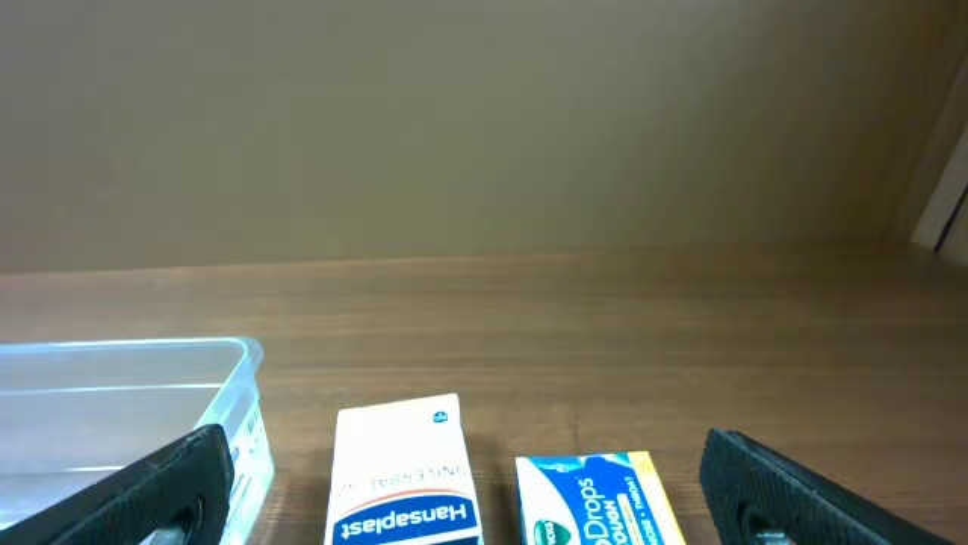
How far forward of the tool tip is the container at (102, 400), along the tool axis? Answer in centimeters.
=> 17.8
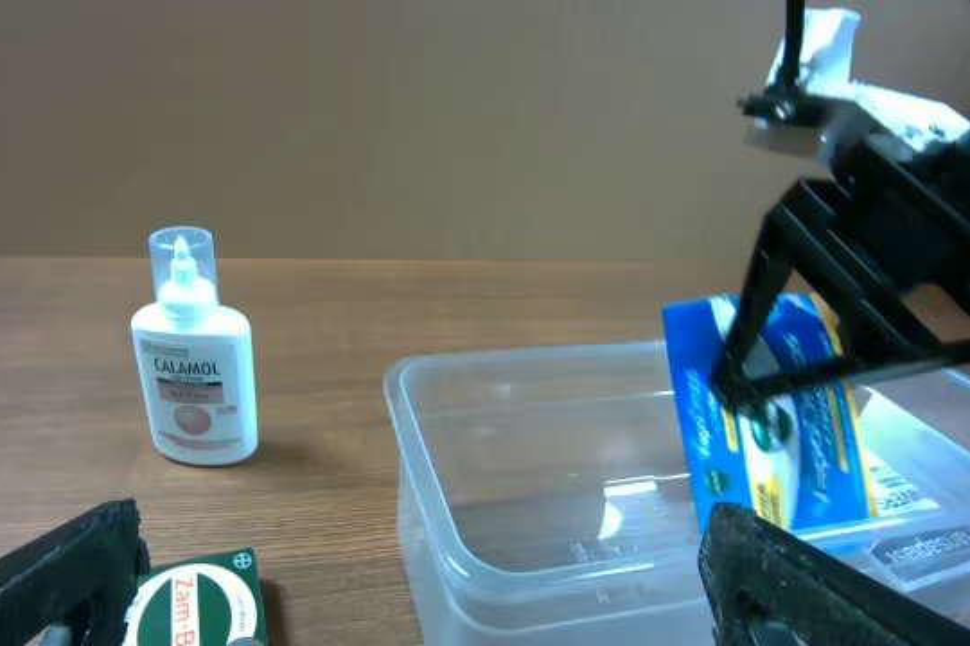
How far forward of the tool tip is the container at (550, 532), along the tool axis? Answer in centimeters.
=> 16.8
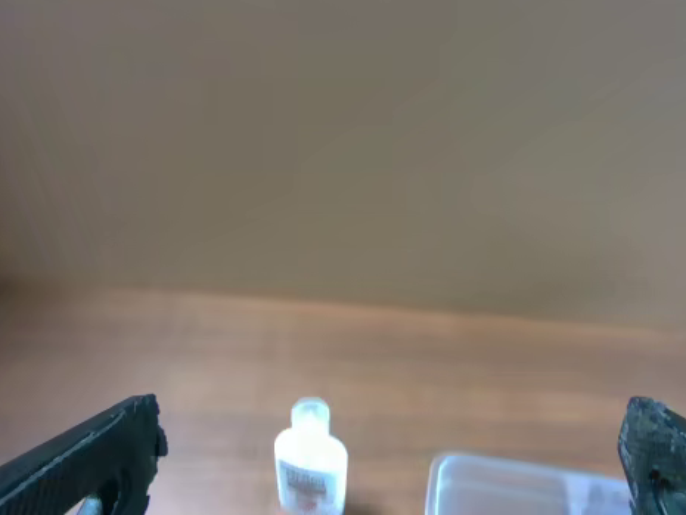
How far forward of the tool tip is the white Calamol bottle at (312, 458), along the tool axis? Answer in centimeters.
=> 20.1
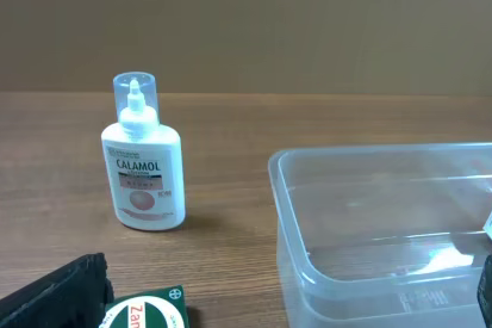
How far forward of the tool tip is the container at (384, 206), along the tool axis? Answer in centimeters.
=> 20.8
